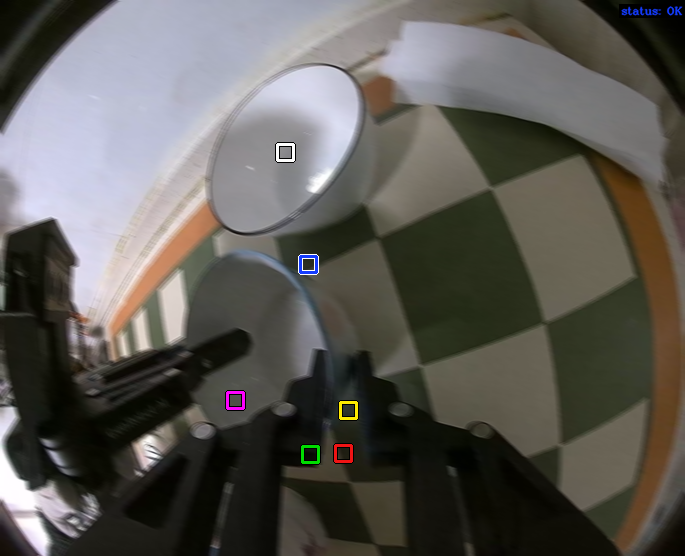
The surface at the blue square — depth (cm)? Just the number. 18.1
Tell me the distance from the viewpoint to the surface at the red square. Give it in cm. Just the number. 16.5
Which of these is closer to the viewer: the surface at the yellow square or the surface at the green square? surface at the green square
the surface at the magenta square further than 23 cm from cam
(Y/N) N.
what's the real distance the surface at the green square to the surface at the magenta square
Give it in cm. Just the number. 11.6
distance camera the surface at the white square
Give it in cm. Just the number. 17.3
